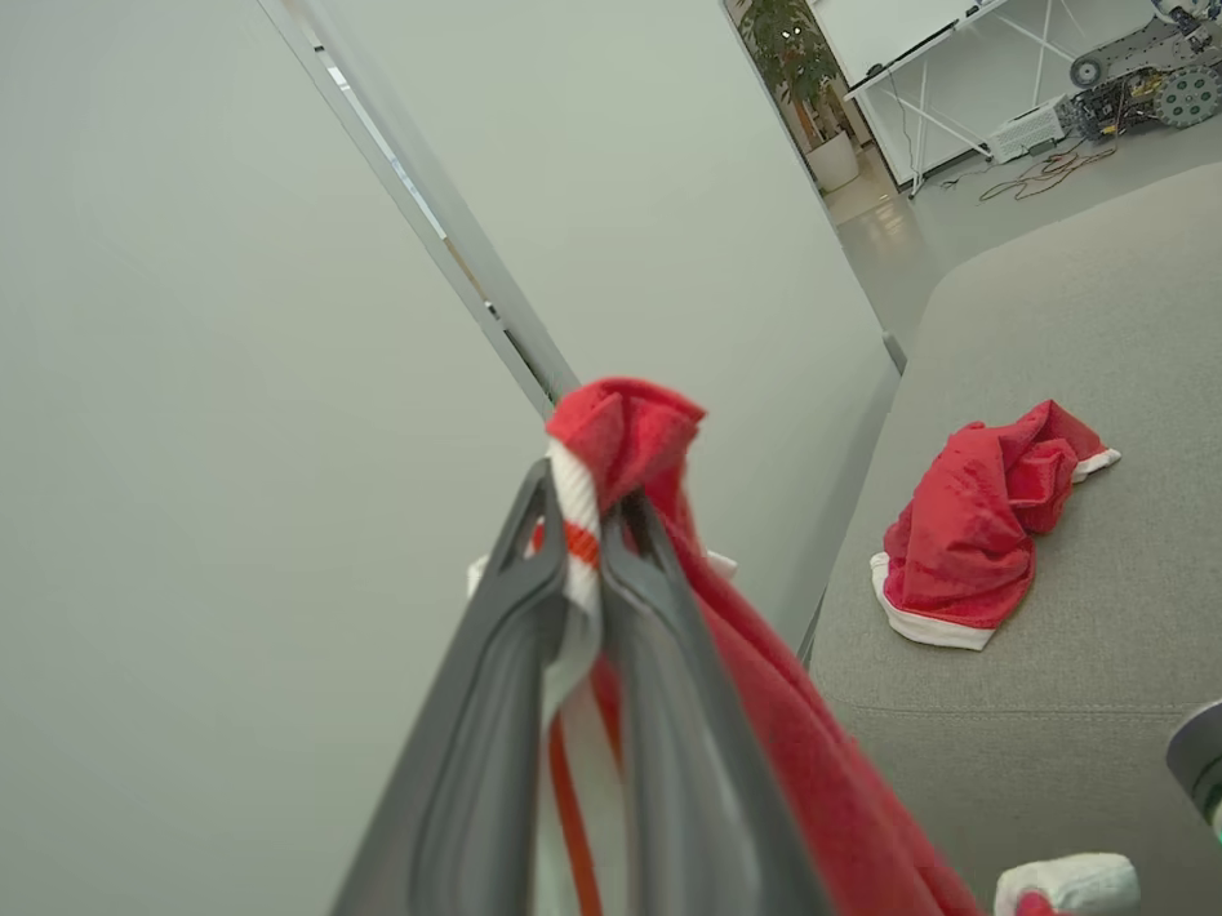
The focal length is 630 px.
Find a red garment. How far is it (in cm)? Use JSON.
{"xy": [995, 488], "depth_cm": 48.2}
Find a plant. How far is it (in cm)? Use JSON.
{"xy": [783, 36], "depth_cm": 383.6}
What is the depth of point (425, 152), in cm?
69.7
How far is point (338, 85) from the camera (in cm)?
64.2
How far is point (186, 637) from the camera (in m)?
0.467
